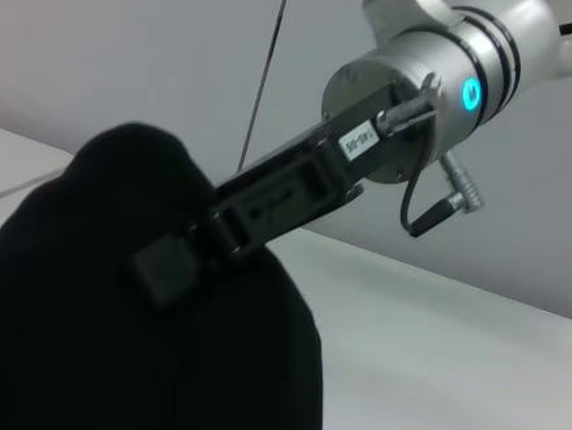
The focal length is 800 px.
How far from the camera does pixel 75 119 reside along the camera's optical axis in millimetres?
874

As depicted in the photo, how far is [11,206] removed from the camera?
673mm

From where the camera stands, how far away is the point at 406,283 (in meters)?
0.77

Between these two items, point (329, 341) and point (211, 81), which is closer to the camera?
point (329, 341)

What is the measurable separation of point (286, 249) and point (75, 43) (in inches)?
12.73

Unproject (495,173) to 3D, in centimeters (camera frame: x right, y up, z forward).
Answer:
(21.0, 4.1, 81.8)

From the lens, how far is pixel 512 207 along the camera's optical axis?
2.702ft

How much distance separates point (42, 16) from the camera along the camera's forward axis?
2.787ft

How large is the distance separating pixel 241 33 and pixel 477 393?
1.430 feet

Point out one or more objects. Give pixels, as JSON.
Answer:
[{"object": "black shirt", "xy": [79, 378]}]

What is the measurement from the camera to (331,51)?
2.678 feet

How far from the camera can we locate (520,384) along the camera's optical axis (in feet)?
2.06

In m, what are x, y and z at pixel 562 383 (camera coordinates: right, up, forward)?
(0.221, -0.135, 0.651)

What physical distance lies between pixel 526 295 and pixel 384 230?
16.0 cm

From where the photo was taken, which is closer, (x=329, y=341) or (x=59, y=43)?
(x=329, y=341)

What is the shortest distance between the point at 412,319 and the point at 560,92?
27.7 cm

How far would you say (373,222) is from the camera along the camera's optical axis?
2.790 feet

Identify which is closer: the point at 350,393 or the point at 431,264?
the point at 350,393
